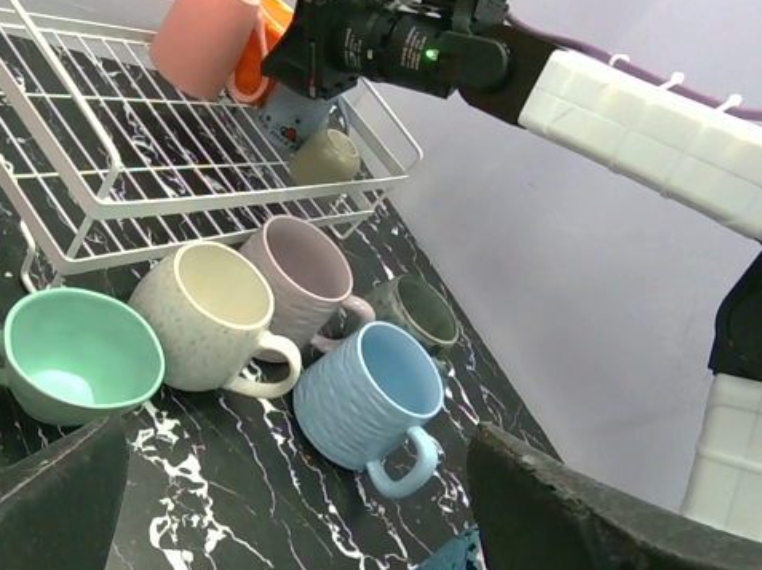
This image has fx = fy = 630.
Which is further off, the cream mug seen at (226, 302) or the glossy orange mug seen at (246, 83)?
glossy orange mug

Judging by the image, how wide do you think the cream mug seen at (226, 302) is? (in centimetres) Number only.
8.5

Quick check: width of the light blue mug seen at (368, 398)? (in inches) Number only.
4.6

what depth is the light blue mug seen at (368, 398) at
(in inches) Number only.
18.5

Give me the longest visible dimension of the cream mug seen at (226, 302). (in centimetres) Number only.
11.9

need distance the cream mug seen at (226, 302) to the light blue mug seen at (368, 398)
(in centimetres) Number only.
12.7

